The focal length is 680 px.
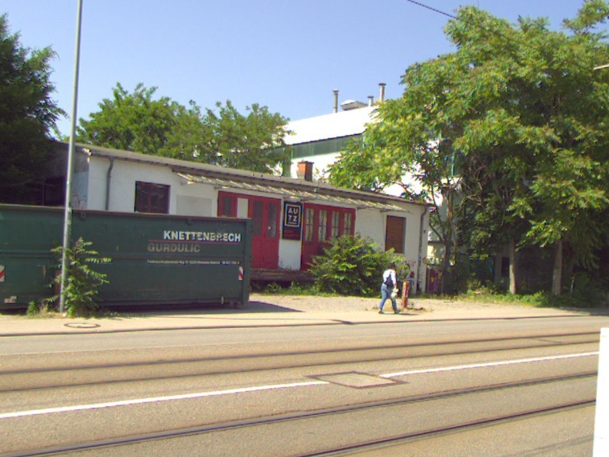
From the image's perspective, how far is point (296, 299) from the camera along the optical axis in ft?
72.5

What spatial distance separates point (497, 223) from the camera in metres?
33.2

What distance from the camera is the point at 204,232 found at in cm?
1835

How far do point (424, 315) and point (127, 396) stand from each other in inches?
594

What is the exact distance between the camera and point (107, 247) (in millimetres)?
16452

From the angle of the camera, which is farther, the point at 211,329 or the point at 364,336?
the point at 211,329

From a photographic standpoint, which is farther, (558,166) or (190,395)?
(558,166)

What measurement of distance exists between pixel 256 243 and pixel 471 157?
1217 cm

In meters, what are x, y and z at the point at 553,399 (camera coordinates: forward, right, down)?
(7.51, 2.67, 1.77)

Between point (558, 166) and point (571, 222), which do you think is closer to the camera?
point (558, 166)

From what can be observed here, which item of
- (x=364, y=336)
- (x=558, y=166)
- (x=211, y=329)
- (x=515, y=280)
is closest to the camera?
(x=364, y=336)

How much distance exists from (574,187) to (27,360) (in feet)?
71.8

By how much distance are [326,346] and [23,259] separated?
26.5 ft

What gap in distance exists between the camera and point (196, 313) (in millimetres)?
16615

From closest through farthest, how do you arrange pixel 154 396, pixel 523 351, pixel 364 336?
pixel 154 396, pixel 523 351, pixel 364 336

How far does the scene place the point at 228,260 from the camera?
19.1m

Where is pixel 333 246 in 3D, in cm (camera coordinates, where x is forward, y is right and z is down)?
(2751, 111, 71)

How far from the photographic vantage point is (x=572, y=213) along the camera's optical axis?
29.1 metres

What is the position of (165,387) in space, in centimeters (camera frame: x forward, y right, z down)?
(683, -144, 157)

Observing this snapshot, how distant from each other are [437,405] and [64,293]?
10815 millimetres

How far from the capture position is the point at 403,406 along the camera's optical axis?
6649mm

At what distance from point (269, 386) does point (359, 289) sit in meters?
20.1

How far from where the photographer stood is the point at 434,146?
36.8m
